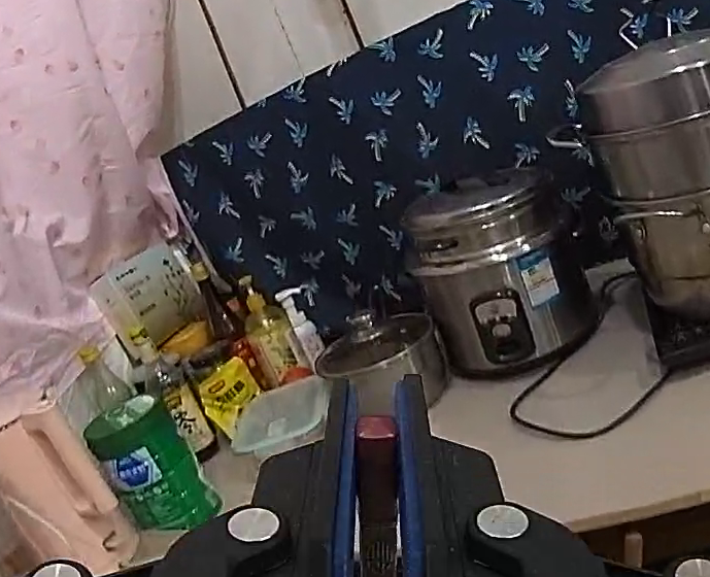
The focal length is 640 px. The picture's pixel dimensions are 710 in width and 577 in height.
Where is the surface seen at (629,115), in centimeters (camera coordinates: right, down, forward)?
(30.9, -19.1, 65.4)

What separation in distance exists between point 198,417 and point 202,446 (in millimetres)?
49

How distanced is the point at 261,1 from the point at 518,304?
0.80 metres

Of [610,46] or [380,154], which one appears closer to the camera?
[610,46]

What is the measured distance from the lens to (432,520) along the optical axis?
0.08 meters

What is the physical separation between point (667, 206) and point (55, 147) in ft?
3.13

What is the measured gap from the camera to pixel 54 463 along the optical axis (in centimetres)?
69.1

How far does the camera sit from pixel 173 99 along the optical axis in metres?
1.30

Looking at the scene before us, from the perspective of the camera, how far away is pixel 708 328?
688 millimetres

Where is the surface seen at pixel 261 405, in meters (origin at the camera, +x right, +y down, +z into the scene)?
(-0.147, 0.184, 0.987)

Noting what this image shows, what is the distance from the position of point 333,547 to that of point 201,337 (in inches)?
43.93

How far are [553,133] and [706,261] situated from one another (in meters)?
0.42

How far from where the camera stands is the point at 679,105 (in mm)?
602

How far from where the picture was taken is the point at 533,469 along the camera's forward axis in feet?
2.21

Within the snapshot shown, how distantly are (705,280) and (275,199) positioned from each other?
816 millimetres

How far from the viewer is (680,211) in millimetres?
640

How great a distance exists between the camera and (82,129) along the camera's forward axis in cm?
104.0

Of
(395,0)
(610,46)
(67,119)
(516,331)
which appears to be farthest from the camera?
(395,0)

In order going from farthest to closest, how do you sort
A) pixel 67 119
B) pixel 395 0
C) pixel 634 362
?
pixel 395 0
pixel 67 119
pixel 634 362

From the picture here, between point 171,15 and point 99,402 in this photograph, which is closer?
point 99,402

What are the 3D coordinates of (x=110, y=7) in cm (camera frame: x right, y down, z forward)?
(-47.8, -53.3, 108.4)

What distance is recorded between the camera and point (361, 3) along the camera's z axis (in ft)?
3.69

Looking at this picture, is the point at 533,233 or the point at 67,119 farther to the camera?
the point at 67,119
